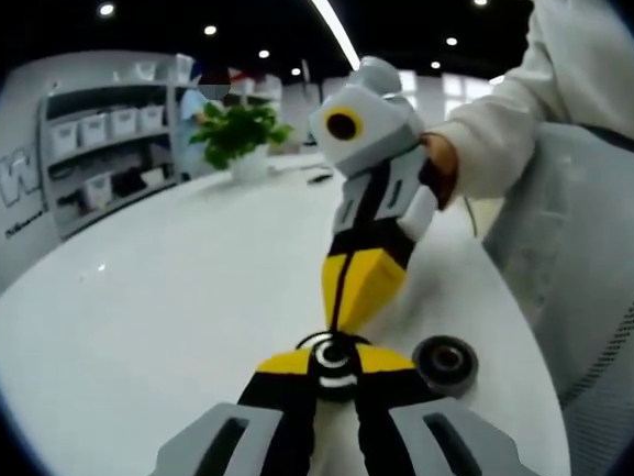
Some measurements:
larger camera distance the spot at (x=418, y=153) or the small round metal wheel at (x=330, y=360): spot at (x=418, y=153)
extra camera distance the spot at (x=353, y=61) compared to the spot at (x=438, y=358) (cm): 343.5
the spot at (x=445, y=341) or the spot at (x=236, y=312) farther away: spot at (x=236, y=312)
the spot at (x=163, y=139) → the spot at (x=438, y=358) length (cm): 320.2
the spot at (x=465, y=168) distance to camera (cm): 17.5
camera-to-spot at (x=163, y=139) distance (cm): 225.1
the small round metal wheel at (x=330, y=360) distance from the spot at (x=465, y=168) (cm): 19.2
